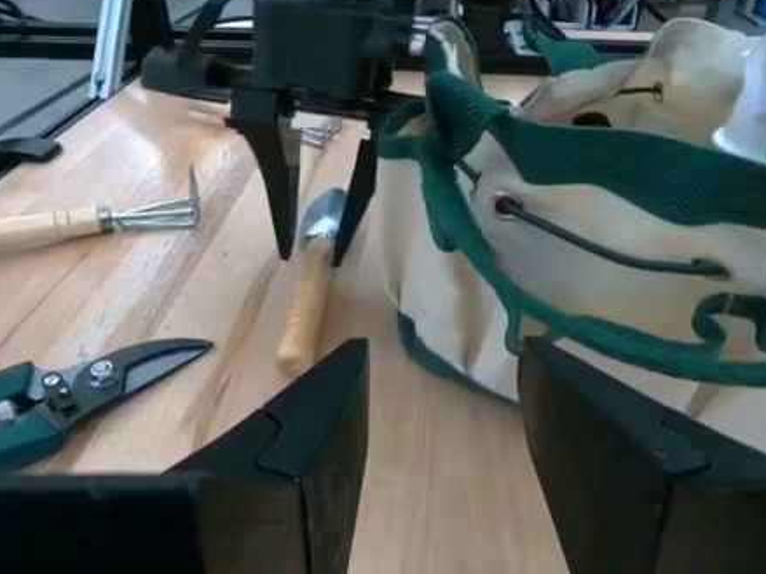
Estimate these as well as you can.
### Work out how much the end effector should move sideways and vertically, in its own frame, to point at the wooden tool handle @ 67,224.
Left by 20.4 cm, then down by 4.1 cm.

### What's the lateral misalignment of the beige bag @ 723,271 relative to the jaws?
Right by 7.6 cm.

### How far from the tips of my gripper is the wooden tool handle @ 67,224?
31.0 cm.

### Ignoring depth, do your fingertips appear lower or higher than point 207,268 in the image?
Lower.

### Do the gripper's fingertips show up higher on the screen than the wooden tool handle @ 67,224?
No.

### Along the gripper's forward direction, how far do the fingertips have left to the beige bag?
4.0 cm.

